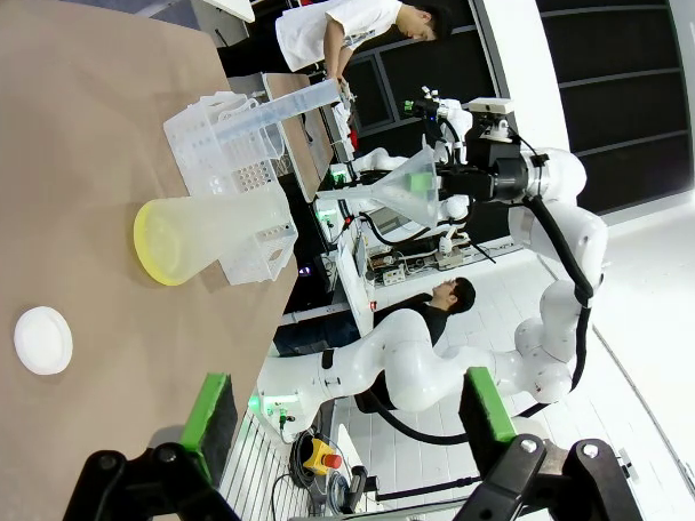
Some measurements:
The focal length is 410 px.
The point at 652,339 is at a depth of 293 centimeters.
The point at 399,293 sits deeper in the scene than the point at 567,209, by 446 centimeters.
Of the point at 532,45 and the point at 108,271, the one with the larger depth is the point at 532,45.
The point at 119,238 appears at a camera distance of 39 centimeters.
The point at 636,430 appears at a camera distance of 231 centimeters.
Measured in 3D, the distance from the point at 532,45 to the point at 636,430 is 394 centimeters.
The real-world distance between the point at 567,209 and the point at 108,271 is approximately 61 centimeters.
